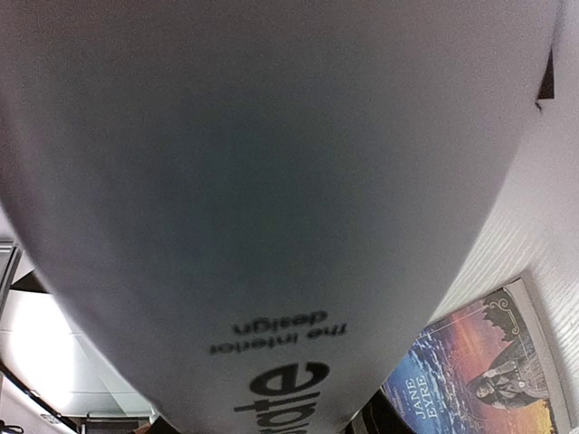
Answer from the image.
please estimate depth for the point at column 510, row 182
Measure in millimeters.
=> 218 mm
Guess how far the point at column 526, row 335 is from the lens. Measure in millimeters.
=> 176 mm
what is distance of the point at column 527, row 170 to the camera
Measure in millimeters.
=> 202 mm
Who is nearer to the camera, the point at column 530, row 204 or the point at column 428, row 363?
=> The point at column 530, row 204
which is deeper the point at column 492, row 277 or the point at column 528, row 128
=> The point at column 492, row 277
Please estimate how far the point at column 528, row 128 lies from the point at column 428, row 363. Measure in millimeters.
=> 241 mm
Could you tell me how far apart the point at column 492, row 277 and the point at column 530, row 204 really are? Measure in millimeters.
=> 75 mm
